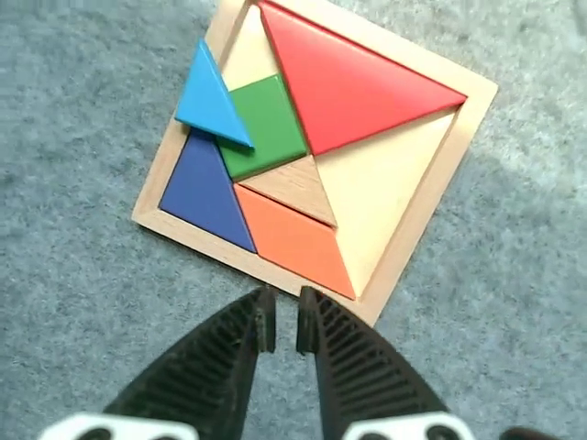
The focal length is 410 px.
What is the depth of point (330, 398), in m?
0.083
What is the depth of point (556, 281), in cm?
19.2
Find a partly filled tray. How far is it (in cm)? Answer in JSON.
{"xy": [385, 197], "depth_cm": 18.7}
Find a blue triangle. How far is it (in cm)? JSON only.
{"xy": [208, 100], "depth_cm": 16.8}
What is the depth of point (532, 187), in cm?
18.7
